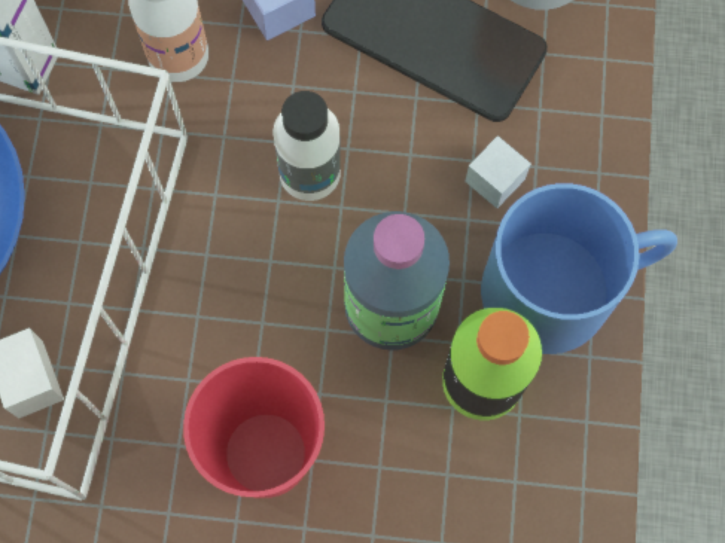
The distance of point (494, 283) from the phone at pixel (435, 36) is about 0.218 m.
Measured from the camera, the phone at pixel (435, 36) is 0.926 m away.
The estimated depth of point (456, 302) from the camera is 0.874 m.
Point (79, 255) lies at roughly 0.882 m from the camera.
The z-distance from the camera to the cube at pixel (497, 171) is 0.870 m.
